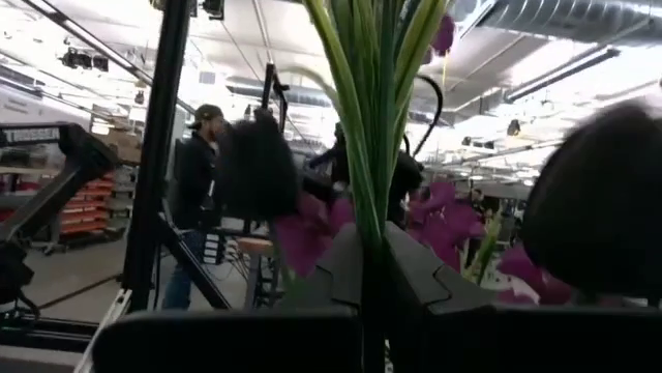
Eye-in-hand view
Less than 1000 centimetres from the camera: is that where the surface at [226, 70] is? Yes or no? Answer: yes
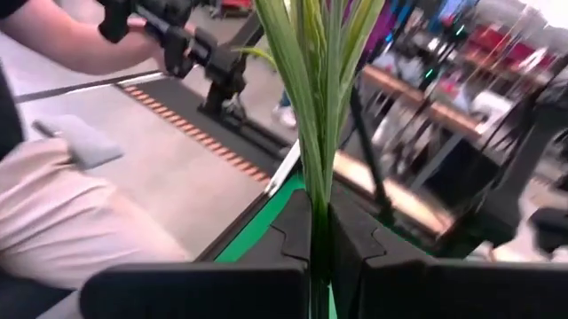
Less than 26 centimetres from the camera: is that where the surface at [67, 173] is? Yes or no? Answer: no
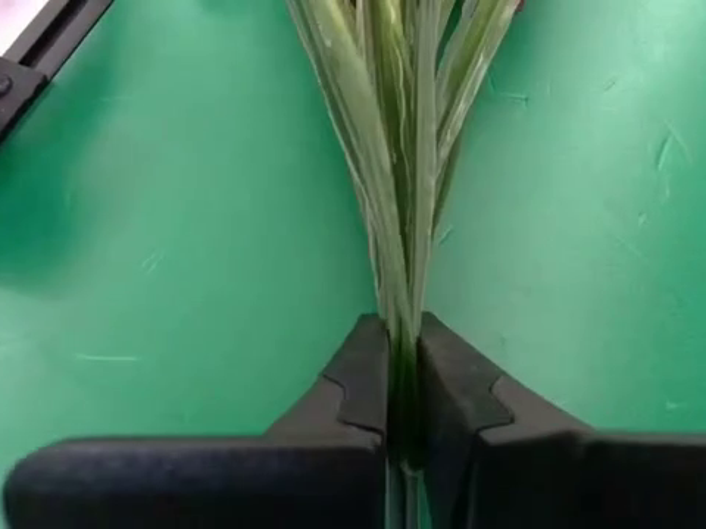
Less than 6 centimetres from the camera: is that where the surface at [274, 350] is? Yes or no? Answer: no
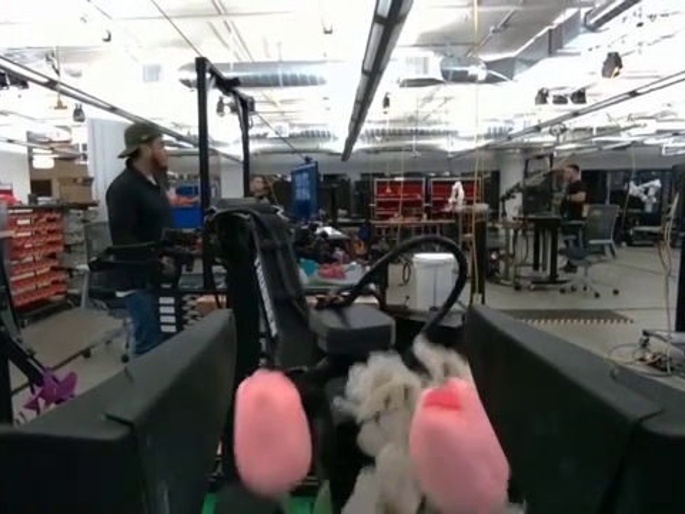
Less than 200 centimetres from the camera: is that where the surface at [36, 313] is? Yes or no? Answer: no
